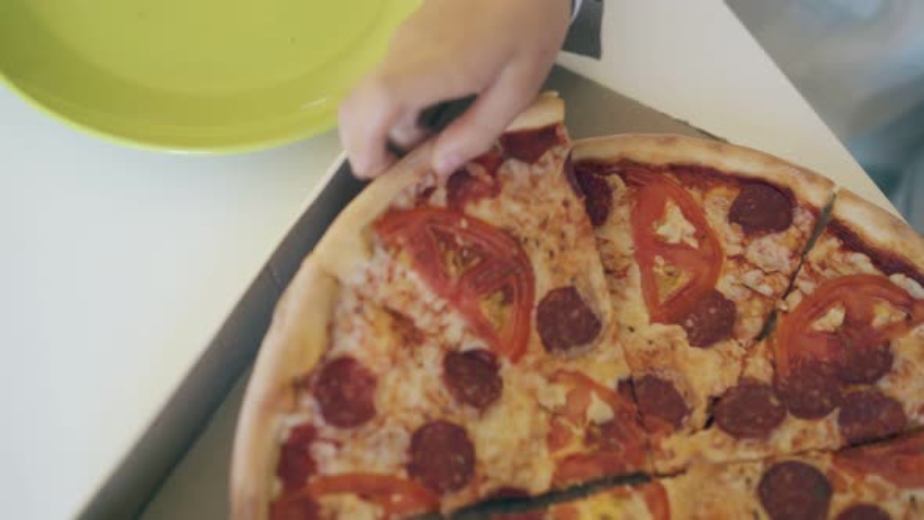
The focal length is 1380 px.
The physical length of the tomato slice at (469,271) comes to roughly 7.6 cm.
Lengthwise, the pizza crust at (710,158) comes in at around 12.4 cm.
The overall length of the pizza slice at (693,267) works out to 15.4 cm.
A string stretched from the pizza crust at (710,158) to the tomato slice at (469,271) would measure 14.3 cm.
